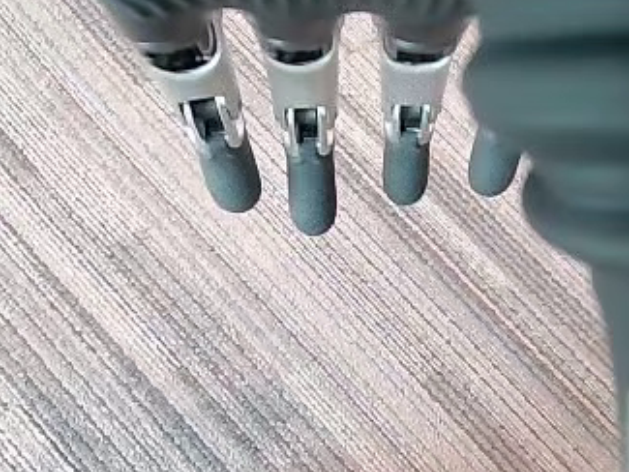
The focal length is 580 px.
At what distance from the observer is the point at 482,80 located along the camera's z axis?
0.058m

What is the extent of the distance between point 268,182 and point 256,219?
0.033 m

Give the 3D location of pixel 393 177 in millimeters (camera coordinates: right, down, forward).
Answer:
(24, -17, 177)

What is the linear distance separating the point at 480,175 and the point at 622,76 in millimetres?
109

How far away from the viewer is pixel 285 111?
0.145m

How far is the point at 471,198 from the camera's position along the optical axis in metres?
0.478

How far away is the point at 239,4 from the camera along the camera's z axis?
8.8cm

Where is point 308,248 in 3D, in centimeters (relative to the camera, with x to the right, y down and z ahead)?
(-0.4, 1.0, 44.8)

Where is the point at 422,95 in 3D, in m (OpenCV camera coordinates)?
(0.026, -0.033, 0.143)

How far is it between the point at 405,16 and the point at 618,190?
1.86 inches

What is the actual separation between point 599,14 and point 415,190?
133mm

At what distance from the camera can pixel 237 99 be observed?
14.3 centimetres

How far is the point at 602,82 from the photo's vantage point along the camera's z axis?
0.048 m

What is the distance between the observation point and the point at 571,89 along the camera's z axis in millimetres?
50

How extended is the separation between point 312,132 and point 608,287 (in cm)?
10.2

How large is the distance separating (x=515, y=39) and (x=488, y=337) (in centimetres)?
40.2

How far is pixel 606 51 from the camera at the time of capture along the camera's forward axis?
0.047 m

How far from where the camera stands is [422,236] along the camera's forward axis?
0.459m
